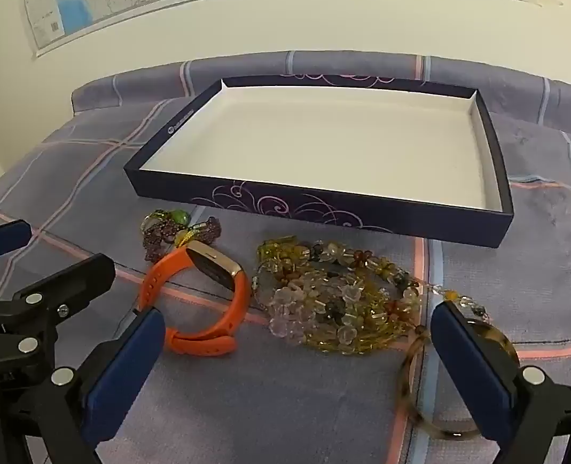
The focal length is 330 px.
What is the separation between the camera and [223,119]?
13.71 inches

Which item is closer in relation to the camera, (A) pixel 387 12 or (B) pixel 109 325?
(B) pixel 109 325

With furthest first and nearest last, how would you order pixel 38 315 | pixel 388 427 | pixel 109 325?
pixel 109 325 → pixel 388 427 → pixel 38 315

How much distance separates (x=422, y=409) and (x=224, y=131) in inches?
11.90

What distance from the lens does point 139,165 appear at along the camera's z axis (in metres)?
0.27

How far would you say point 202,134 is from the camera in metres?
0.33

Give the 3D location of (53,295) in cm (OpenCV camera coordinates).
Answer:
(-9.1, 2.6, 10.3)

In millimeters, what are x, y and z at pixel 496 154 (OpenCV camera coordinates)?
(161, -58, 208)

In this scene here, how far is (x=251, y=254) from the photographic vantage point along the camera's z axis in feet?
0.69

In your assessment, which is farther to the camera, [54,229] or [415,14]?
[415,14]

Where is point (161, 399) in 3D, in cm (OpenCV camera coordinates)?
(-6.6, 8.8, 14.8)

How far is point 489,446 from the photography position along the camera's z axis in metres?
0.10

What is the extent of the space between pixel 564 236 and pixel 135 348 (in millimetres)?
261

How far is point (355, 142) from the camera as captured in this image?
0.28 metres

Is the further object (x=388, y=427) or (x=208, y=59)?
(x=208, y=59)

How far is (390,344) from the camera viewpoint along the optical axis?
154 mm

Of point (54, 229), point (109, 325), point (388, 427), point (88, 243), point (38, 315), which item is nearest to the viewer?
point (38, 315)

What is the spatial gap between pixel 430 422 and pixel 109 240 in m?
0.25

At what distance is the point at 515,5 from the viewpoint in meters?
0.24

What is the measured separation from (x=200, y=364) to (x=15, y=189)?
1.283 ft

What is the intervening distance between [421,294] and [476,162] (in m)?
0.15

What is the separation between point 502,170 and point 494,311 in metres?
0.10

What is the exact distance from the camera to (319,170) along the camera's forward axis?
0.26 meters
